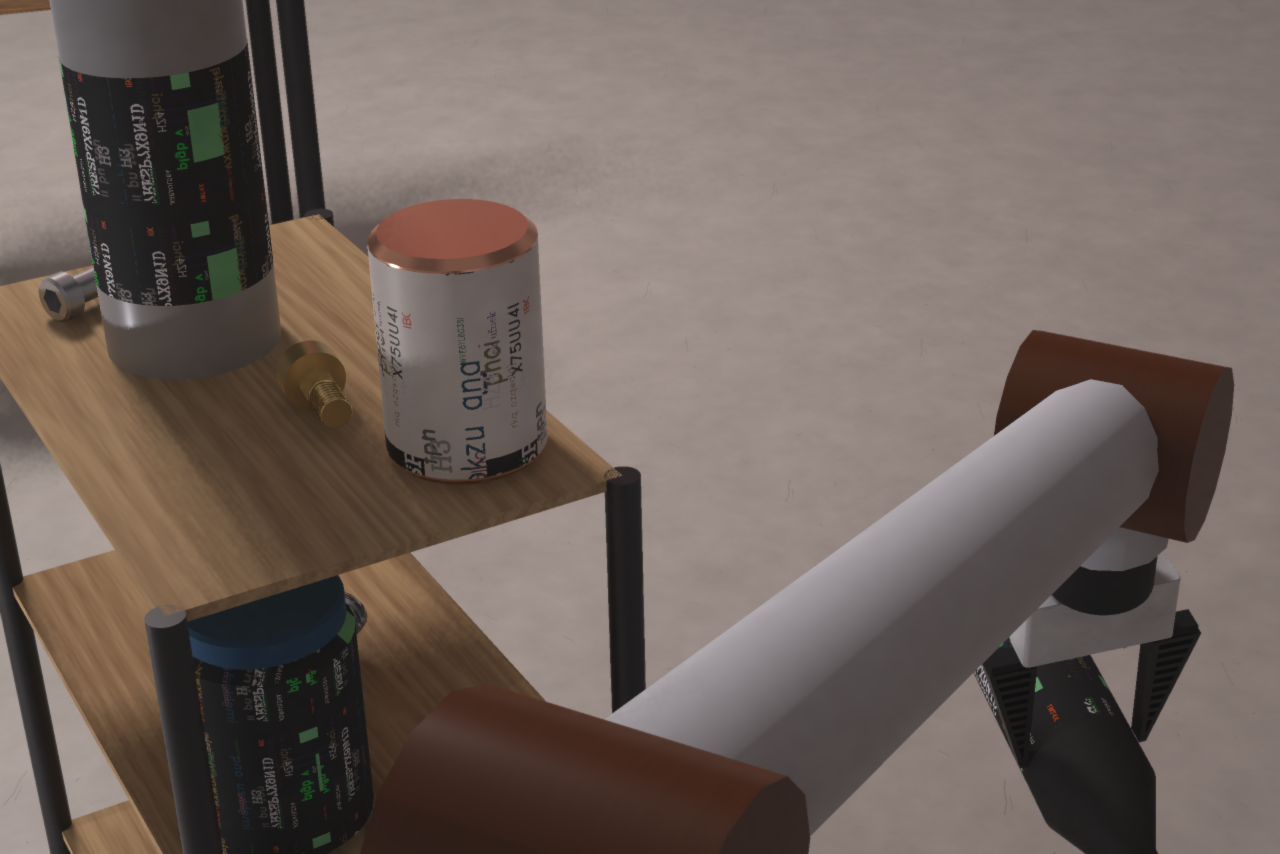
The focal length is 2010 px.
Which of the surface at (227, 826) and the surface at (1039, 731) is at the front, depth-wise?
I'd say the surface at (227, 826).
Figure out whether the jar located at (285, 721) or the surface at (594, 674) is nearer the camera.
Looks like the jar located at (285, 721).
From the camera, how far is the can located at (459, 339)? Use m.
I'd estimate 0.860m.
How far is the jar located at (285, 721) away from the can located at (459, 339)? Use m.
It comes to 0.194m.
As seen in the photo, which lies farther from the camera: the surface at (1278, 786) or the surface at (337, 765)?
That would be the surface at (1278, 786).
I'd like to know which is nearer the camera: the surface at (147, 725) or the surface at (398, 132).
The surface at (147, 725) is closest.
